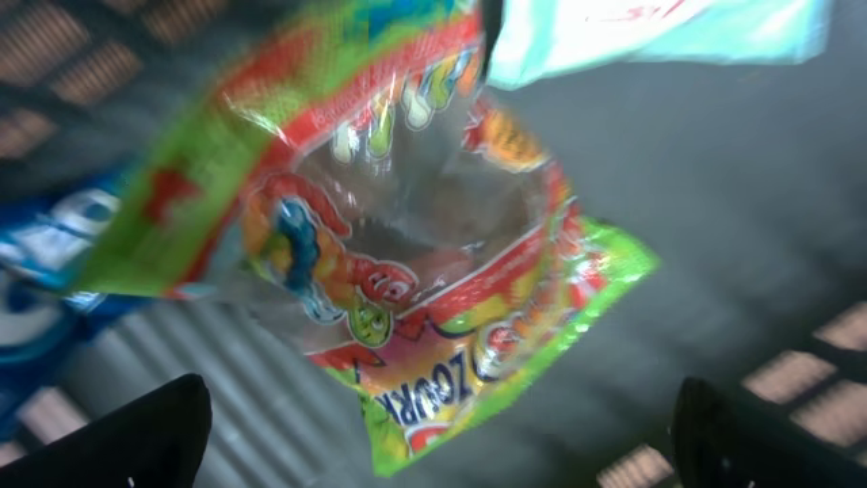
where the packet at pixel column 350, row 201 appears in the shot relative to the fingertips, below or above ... above
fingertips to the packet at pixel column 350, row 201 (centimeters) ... 9
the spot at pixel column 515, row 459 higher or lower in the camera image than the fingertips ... lower
